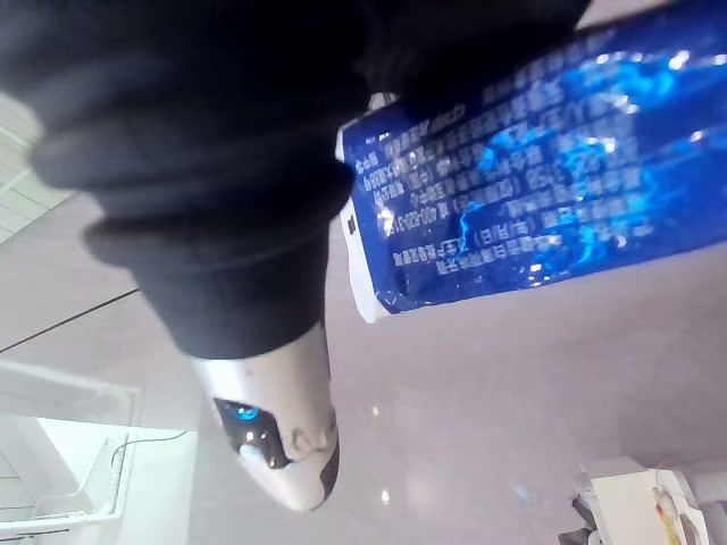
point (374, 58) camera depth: 2.4 inches.
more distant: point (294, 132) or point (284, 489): Point (284, 489).
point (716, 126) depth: 3.1 inches.
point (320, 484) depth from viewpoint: 3.7 inches.
